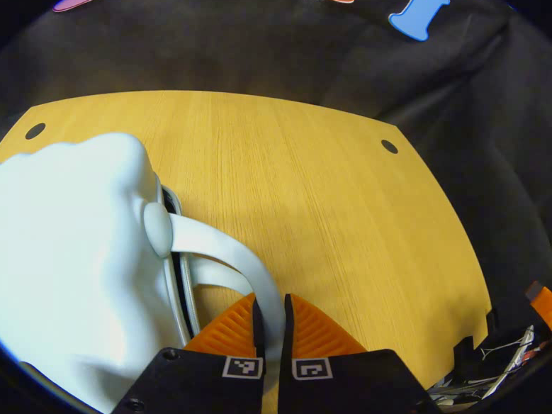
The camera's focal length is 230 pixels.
Which of the two, the curved carry handle at (230, 250) or the wooden counter at (308, 200), is further from the camera?
=> The more distant is the wooden counter.
Let me know the depth of the surface at (252, 150).
=> Somewhere near 380 millimeters.
The surface at (268, 114) and the surface at (148, 348): which one is nearer to the camera?
=> Pretty sure it's the surface at (148, 348).
At what distance from the camera does the surface at (269, 314) appear?
=> Roughly 120 millimeters.
